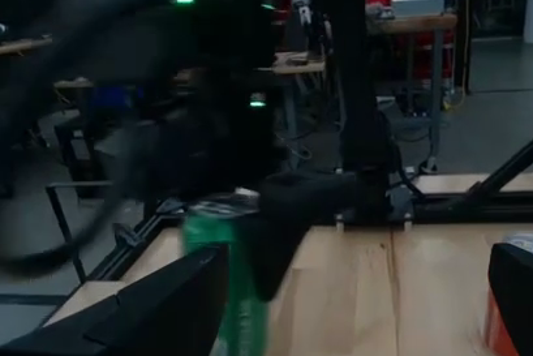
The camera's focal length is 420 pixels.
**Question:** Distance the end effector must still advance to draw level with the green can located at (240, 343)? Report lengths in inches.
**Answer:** Around 5.6 inches

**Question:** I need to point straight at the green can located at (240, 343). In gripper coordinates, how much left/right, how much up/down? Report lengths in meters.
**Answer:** 0.070 meters to the left, 0.144 meters down

